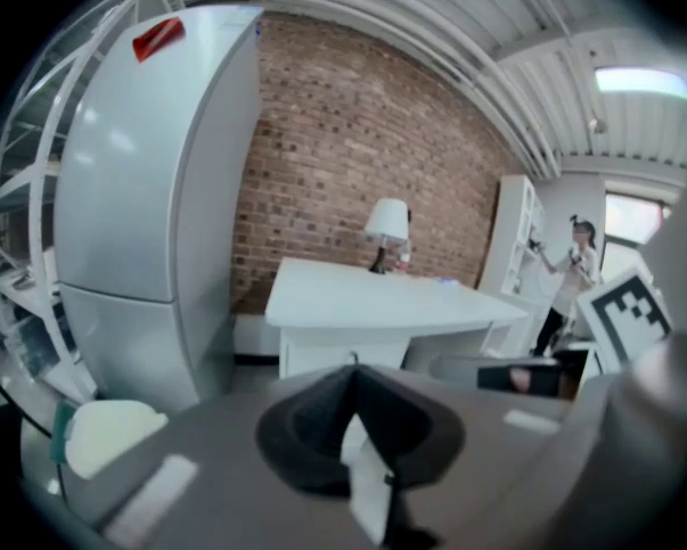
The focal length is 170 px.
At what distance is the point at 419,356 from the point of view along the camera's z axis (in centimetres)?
94.7

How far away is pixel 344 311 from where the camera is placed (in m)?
0.32

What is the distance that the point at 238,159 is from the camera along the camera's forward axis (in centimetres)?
59.3

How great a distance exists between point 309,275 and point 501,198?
1.93m

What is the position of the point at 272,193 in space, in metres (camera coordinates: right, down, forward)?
(-0.364, -0.423, 0.811)

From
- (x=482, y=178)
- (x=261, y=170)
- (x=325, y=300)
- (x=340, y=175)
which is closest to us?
(x=325, y=300)

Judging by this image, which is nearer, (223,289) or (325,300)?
(325,300)

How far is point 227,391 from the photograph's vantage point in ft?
2.23

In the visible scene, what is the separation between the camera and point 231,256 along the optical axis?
829 mm

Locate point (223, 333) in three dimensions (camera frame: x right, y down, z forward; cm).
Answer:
(-57.7, 27.4, 71.3)

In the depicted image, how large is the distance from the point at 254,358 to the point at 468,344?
1203mm

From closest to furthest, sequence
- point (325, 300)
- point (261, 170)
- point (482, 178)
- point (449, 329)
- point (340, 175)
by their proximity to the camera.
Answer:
point (325, 300) → point (449, 329) → point (261, 170) → point (340, 175) → point (482, 178)

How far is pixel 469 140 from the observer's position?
3.498 ft

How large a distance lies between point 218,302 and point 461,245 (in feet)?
5.69

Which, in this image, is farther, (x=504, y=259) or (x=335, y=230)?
(x=504, y=259)

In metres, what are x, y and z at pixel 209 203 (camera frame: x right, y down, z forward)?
(-0.410, -0.221, 0.433)

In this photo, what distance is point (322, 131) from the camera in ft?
2.59

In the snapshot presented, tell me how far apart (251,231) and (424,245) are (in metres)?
1.12

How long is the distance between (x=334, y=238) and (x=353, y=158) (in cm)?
47.7

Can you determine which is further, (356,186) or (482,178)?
(482,178)

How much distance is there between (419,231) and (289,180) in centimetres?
89.3

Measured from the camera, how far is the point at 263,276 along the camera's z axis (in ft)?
2.96

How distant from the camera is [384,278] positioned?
74.9 centimetres
